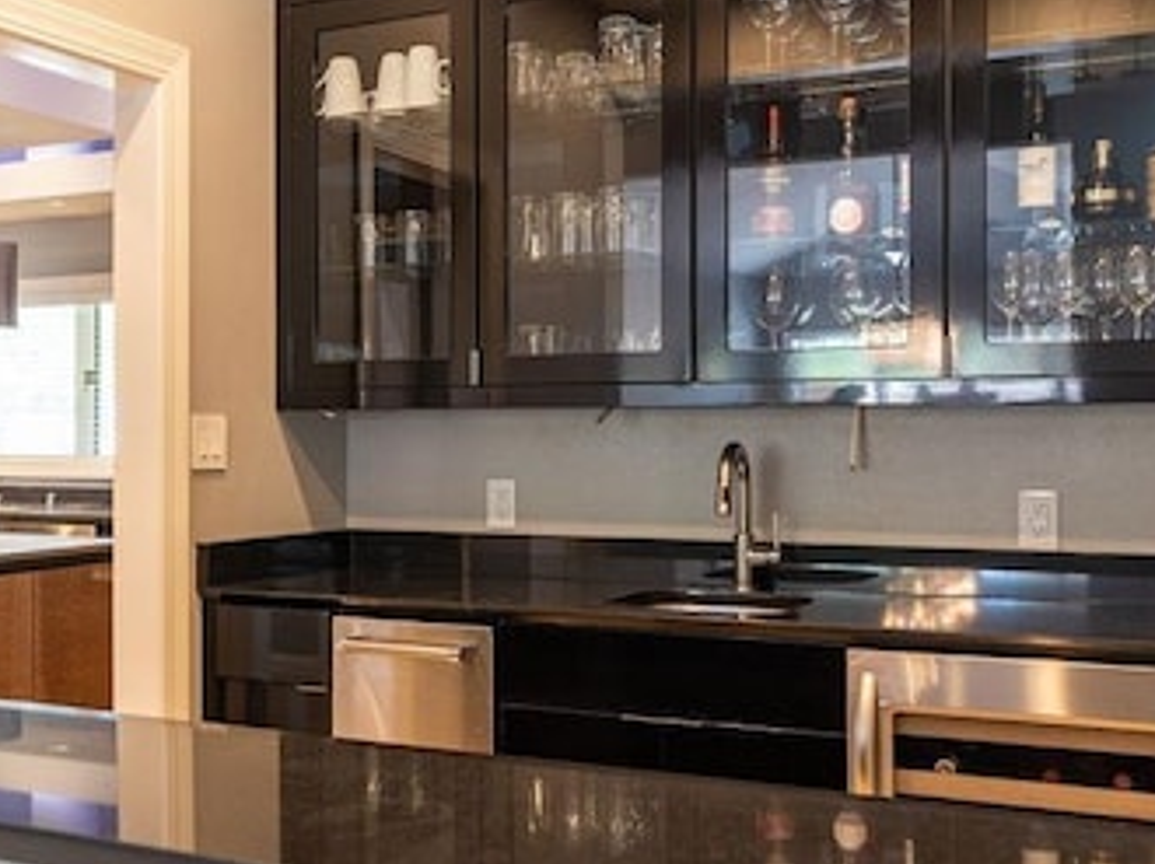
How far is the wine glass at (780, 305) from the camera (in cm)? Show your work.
Opposite edges: (784, 260), (777, 350)
True span ~ 17.7 cm
Span in the image = sqrt((784 - 777)**2 + (350 - 260)**2) = 90 px
Focal length ~ 1500 px
Distance = focal length * true span / span in the image = 1500 * 17.7 / 90 = 295.0 cm
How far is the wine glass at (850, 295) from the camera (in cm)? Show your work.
Opposite edges: (852, 252), (852, 330)
True span ~ 15.2 cm
Span in the image = 330 - 252 = 78 px
Distance = focal length * true span / span in the image = 1500 * 15.2 / 78 = 292.3 cm
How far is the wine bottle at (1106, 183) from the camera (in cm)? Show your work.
Opposite edges: (1104, 137), (1104, 218)
True span ~ 14.6 cm
Span in the image = 218 - 137 = 81 px
Distance = focal length * true span / span in the image = 1500 * 14.6 / 81 = 270.4 cm
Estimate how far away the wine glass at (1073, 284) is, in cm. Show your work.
Opposite edges: (1063, 244), (1077, 341)
True span ~ 17.7 cm
Span in the image = sqrt((1077 - 1063)**2 + (341 - 244)**2) = 98 px
Distance = focal length * true span / span in the image = 1500 * 17.7 / 98 = 270.9 cm
